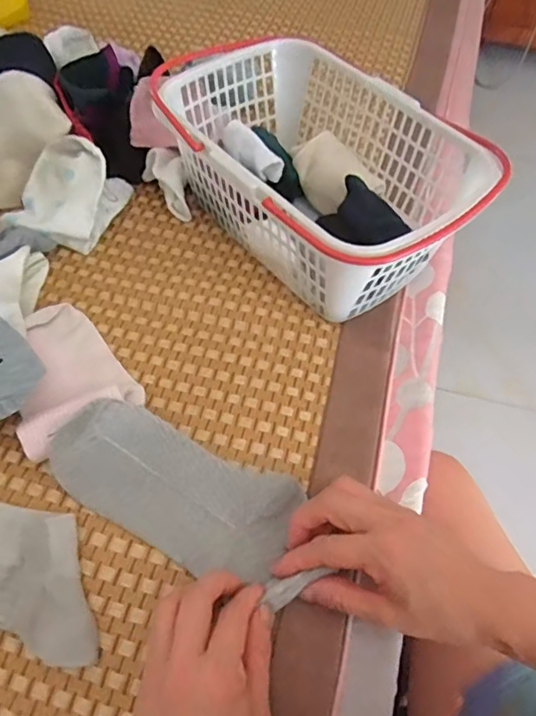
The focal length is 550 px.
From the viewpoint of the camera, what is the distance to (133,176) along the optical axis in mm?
582

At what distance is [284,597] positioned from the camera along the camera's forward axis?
1.135ft

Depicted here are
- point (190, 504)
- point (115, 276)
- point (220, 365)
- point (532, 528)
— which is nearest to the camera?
point (190, 504)

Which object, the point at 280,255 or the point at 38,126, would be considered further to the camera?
the point at 38,126

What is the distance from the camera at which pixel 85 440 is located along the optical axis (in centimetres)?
38.4

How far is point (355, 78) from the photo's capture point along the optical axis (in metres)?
0.52

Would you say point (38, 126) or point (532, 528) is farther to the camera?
point (532, 528)

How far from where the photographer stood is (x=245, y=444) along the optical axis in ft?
1.36

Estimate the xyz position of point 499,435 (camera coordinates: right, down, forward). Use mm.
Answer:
(446, 149, 1060)

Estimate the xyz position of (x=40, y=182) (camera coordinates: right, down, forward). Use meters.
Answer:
(-0.215, -0.166, 0.520)

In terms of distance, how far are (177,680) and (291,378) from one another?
0.23 m

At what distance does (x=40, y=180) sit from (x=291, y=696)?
1.564 feet

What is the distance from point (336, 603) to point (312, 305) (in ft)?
0.82

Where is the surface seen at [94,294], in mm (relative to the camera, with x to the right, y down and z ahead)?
(-158, -58, 504)

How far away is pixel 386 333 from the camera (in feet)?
1.60

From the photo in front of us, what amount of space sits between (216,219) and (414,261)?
0.692 feet

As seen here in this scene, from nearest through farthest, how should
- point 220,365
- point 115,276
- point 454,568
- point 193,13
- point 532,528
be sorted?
point 454,568 < point 220,365 < point 115,276 < point 193,13 < point 532,528

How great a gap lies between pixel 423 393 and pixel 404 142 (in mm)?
232

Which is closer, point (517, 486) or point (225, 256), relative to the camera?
point (225, 256)

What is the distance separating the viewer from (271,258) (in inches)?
19.39

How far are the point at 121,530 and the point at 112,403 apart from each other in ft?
0.29

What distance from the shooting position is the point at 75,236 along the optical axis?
1.667 ft

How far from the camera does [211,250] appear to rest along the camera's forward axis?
1.772 ft
